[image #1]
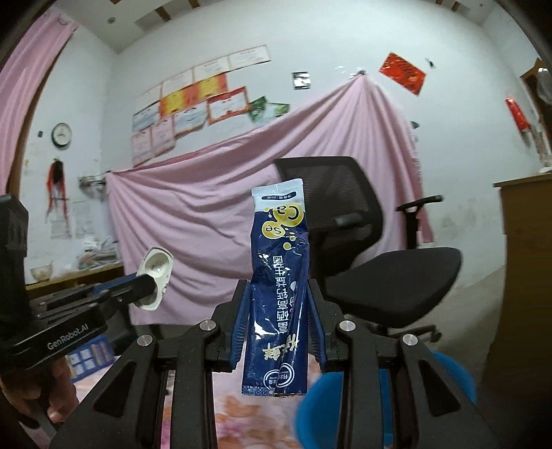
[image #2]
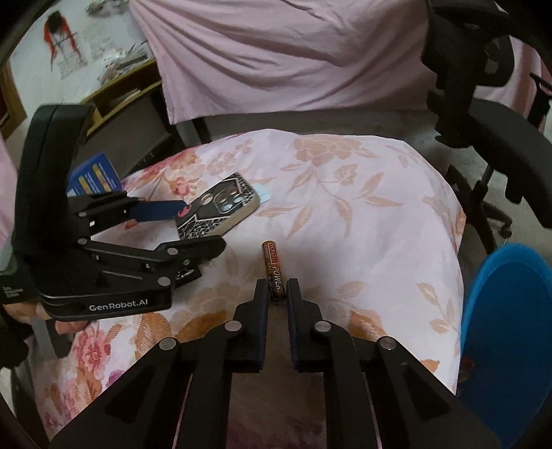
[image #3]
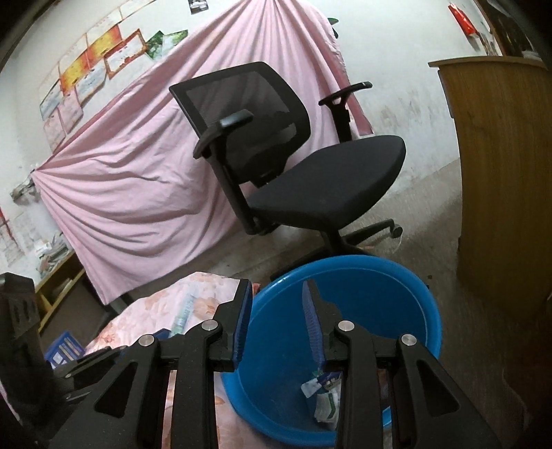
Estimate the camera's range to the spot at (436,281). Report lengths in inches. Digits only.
24.5

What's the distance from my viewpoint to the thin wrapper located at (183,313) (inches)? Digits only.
11.2

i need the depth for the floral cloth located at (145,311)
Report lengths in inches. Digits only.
13.3

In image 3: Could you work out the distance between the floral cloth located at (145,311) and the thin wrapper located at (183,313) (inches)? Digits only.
5.2

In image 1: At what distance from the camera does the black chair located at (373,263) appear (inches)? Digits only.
29.7

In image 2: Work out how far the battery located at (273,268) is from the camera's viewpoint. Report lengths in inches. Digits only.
5.2

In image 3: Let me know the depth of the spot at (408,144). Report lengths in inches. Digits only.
42.8

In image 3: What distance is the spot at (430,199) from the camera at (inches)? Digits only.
39.7

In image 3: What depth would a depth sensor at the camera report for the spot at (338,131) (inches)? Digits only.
29.5

